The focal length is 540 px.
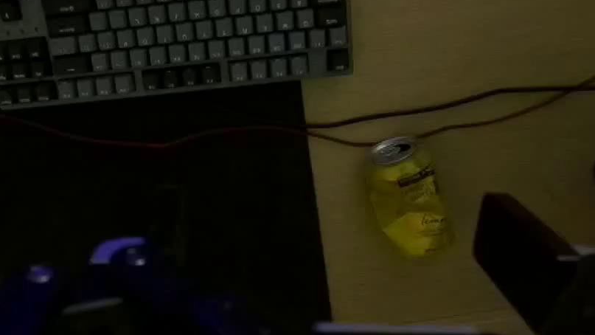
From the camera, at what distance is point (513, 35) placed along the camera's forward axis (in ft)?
1.833

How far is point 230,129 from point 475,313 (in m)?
0.377

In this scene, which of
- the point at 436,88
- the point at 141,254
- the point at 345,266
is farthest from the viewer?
the point at 345,266

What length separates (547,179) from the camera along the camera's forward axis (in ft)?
2.047

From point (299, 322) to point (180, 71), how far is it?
0.346 meters

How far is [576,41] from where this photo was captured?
567mm

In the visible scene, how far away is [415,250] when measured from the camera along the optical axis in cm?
59.2

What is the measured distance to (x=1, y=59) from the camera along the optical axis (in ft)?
1.696

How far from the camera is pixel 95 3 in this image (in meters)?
0.500

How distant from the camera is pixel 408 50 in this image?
556 millimetres

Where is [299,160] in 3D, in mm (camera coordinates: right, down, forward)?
(2, -8, 593)

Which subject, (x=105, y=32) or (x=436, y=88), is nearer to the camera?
(x=105, y=32)

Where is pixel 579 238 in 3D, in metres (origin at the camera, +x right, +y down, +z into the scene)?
(0.315, 0.079, 0.657)

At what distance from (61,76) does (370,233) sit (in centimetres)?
38.0

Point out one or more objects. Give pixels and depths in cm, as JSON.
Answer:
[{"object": "yellow can", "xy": [408, 205], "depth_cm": 56.7}, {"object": "keyboard", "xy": [176, 25], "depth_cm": 51.5}]

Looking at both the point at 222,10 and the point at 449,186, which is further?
the point at 449,186

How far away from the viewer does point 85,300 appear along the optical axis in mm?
107

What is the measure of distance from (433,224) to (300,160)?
5.93 inches
